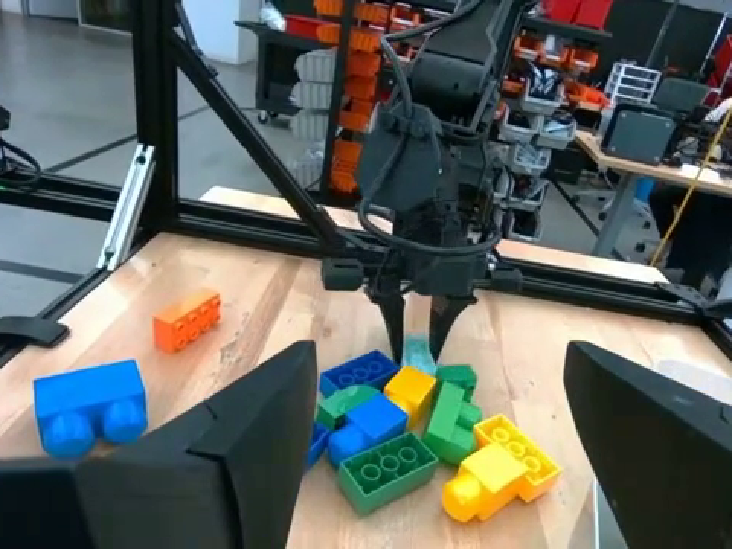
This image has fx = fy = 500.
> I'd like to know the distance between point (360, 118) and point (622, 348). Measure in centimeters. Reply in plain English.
It's about 221.2 centimeters.
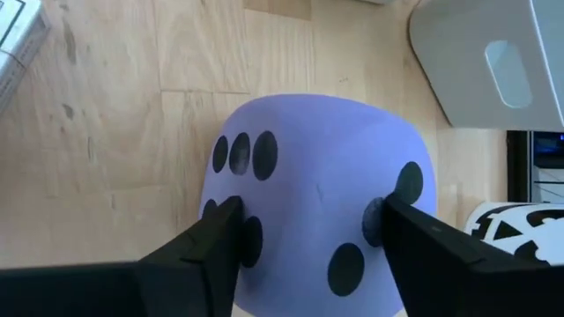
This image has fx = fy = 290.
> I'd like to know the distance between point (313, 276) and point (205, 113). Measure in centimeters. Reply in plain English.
It's about 9.3 centimeters.
